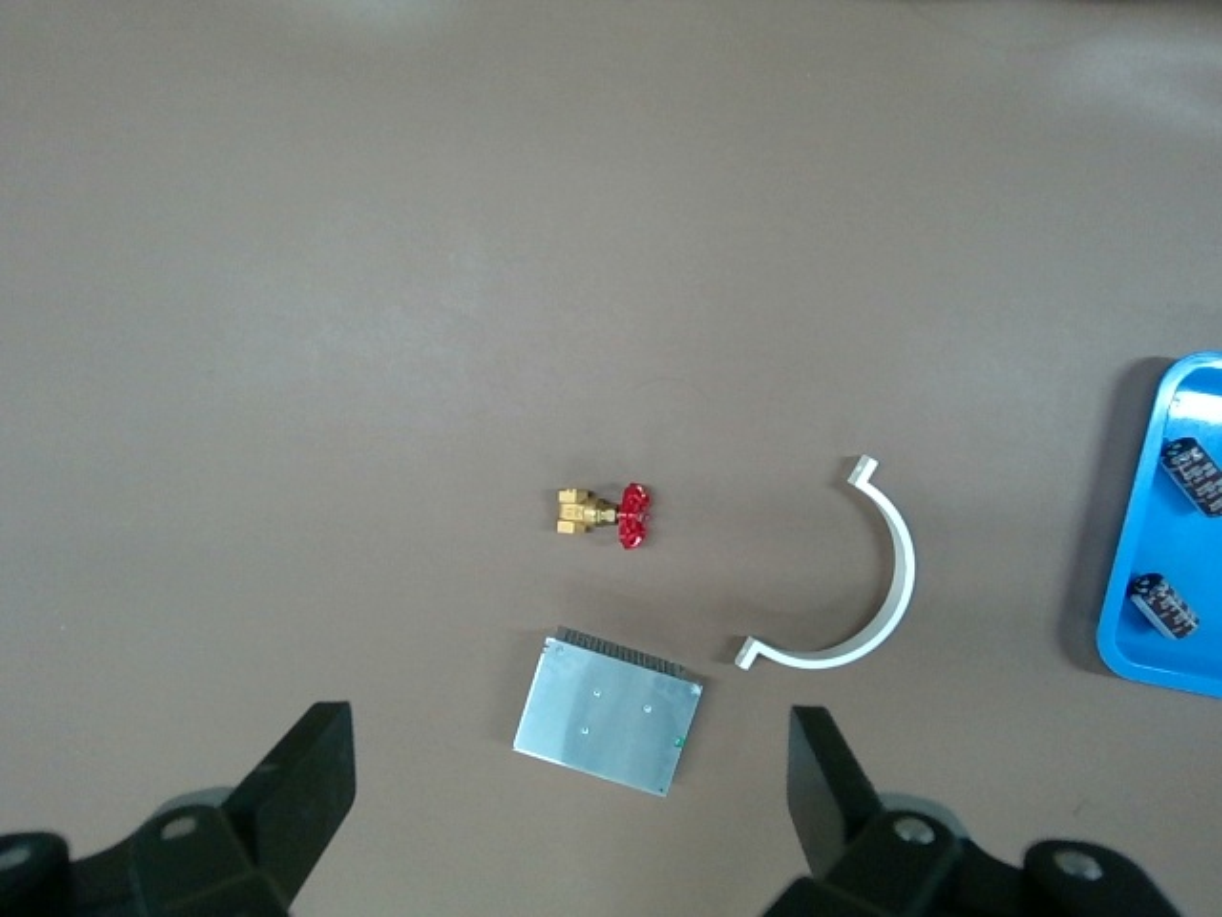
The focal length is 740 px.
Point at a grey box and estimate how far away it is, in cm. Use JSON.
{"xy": [608, 711], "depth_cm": 58.7}
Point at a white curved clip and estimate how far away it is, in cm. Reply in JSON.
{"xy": [875, 631], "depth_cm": 59.5}
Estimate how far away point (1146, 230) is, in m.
0.587
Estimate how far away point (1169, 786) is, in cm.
61.8
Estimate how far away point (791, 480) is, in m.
0.609
